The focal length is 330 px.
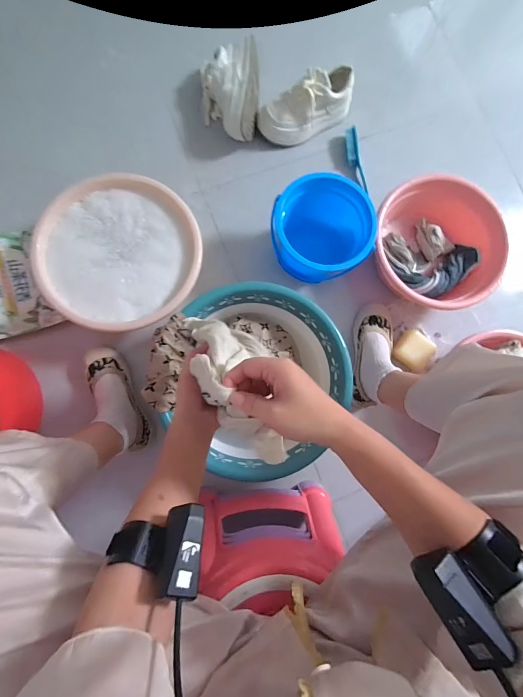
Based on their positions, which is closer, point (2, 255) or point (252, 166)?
point (2, 255)

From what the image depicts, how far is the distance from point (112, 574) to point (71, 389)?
0.539 m

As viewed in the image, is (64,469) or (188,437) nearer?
(188,437)

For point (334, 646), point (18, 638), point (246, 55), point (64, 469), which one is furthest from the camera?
point (246, 55)

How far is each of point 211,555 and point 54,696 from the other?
0.308m

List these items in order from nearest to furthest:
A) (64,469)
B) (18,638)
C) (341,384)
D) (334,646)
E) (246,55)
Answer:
(18,638)
(334,646)
(64,469)
(341,384)
(246,55)

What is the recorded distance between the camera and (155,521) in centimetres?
31.1

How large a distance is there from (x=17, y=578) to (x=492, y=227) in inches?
38.58

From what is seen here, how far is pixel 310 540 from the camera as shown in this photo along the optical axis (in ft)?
1.697

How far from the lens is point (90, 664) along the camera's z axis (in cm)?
21.9

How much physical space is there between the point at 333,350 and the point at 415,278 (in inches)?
11.55

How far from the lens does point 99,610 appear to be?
264mm

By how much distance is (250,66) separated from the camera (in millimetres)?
747

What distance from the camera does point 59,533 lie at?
1.160 feet

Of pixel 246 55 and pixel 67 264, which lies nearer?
pixel 67 264

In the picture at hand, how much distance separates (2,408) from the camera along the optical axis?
0.525 metres

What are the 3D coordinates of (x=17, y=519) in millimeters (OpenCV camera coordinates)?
(-253, 178, 338)

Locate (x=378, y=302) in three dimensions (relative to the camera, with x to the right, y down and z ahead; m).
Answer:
(0.277, -0.108, 0.772)

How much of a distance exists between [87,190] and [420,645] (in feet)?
2.879

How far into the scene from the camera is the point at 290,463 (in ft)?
2.025

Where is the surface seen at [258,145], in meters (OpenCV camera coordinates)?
(-0.008, -0.509, 0.818)

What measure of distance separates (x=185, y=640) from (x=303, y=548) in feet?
0.746

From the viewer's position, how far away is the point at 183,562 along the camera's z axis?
0.273m
